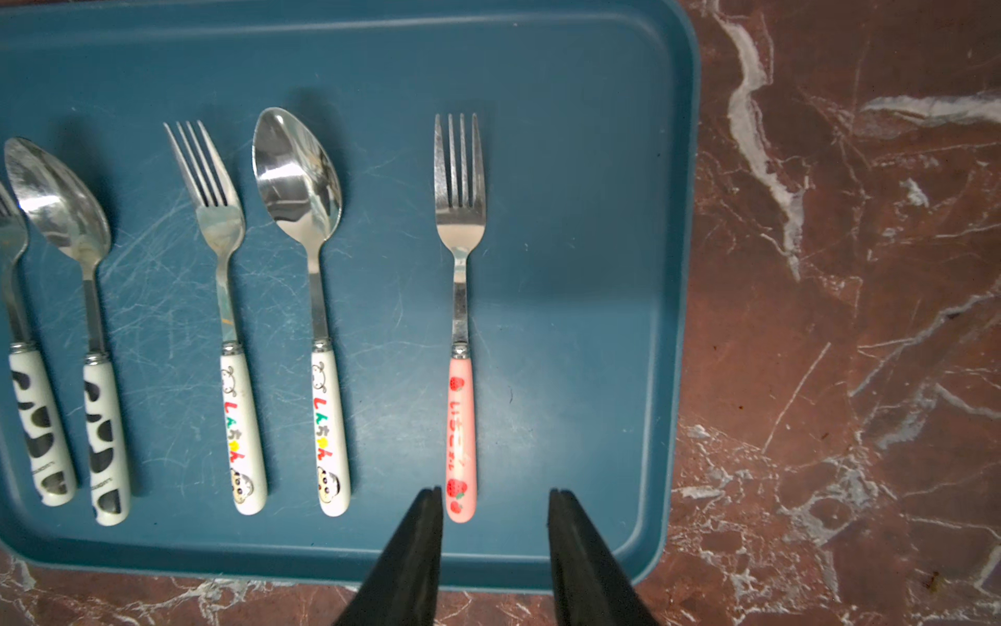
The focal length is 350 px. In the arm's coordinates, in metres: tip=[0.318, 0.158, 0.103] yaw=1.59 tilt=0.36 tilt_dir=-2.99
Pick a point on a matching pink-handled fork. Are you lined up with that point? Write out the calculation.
Matching pink-handled fork: at (460, 194)
Spot straight below the gripper: (503, 397)
Offset right in the image ≈ -0.021 m
Offset up in the image ≈ 0.092 m
Image right, in the arm's axes = (cos(yaw), sin(yaw)) = (cos(1.59), sin(1.59)) = (-0.019, 1.000)
Image up, in the arm's axes = (-sin(yaw), cos(yaw)) = (-1.000, -0.019)
Move = offset right · image right + offset up · image up = -0.021 · (-0.019, 1.000) + 0.092 · (-1.000, -0.019) = (-0.092, -0.023) m
Goal = tip + move = (0.318, 0.158) + (-0.092, -0.023) = (0.226, 0.135) m
Distance to move = √((-0.092)² + (-0.023)²) = 0.095 m
Lined up (within 0.02 m)? 0.095 ≥ 0.02, so no
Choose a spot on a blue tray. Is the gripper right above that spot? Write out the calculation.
Blue tray: at (575, 76)
Spot straight below the gripper: (503, 397)
Offset right in the image ≈ 0.031 m
Offset up in the image ≈ 0.140 m
Image right, in the arm's axes = (cos(yaw), sin(yaw)) = (cos(1.59), sin(1.59)) = (-0.019, 1.000)
Image up, in the arm's axes = (-sin(yaw), cos(yaw)) = (-1.000, -0.019)
Move = offset right · image right + offset up · image up = 0.031 · (-0.019, 1.000) + 0.140 · (-1.000, -0.019) = (-0.141, 0.028) m
Goal = tip + move = (0.318, 0.158) + (-0.141, 0.028) = (0.177, 0.186) m
Distance to move = √((-0.141)² + 0.028²) = 0.144 m
Lined up (within 0.02 m)? 0.144 ≥ 0.02, so no
